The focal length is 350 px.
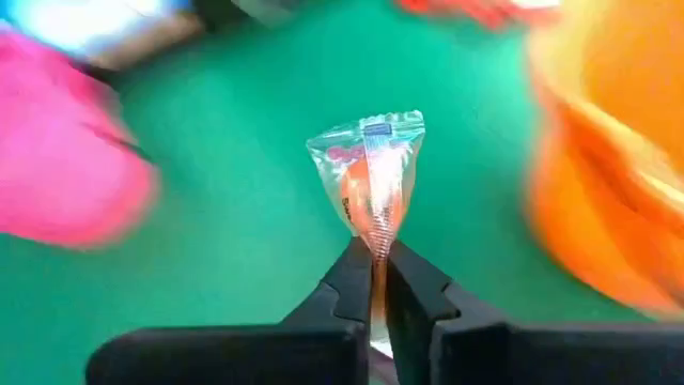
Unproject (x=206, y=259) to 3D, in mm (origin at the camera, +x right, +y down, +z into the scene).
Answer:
(-114, 53, 277)

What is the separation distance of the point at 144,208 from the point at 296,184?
0.487 ft

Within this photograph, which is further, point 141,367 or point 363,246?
point 363,246

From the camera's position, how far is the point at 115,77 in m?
0.432

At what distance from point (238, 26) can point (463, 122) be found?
12.39 inches

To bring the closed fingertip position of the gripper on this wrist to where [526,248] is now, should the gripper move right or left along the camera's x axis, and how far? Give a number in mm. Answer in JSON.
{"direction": "right", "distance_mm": 108}

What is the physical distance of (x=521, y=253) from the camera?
228 millimetres

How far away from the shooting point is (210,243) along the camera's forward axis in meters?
0.285

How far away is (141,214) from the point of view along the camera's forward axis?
0.317m

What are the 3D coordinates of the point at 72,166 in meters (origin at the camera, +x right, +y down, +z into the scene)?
(-0.200, -0.019, 0.248)

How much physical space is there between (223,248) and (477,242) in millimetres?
194

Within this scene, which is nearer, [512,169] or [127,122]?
[512,169]

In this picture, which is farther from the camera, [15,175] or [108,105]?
[108,105]

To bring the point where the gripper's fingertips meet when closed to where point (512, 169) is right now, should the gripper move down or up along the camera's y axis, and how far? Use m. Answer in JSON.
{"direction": "up", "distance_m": 0.037}

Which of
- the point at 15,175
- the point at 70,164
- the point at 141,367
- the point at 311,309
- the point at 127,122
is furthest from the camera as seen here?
the point at 127,122

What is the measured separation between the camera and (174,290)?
26.8 cm

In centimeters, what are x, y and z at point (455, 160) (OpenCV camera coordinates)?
(8.6, -2.6, 27.7)

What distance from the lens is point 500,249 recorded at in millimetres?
233

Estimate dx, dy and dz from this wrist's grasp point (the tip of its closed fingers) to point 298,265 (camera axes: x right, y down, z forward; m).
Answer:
(-0.048, 0.035, 0.148)

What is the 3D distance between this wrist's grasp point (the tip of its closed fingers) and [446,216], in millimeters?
157

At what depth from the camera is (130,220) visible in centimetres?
31.4

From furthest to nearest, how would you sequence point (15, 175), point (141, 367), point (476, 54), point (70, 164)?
1. point (476, 54)
2. point (70, 164)
3. point (15, 175)
4. point (141, 367)

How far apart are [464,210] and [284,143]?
0.565 feet

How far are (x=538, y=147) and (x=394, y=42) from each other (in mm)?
189

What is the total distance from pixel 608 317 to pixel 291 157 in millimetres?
256

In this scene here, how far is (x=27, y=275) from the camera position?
1.007ft

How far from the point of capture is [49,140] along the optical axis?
22.8 centimetres
